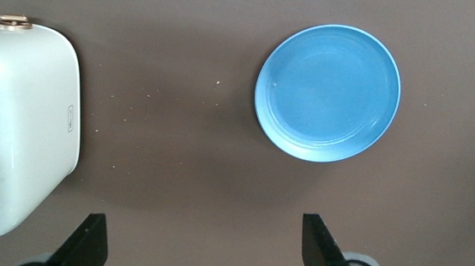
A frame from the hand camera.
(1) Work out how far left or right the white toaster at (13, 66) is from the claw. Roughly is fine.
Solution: Left by 8 inches
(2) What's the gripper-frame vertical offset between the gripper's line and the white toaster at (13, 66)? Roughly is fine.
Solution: Up by 3 inches
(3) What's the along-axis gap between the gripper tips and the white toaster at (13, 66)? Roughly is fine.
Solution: 7 inches
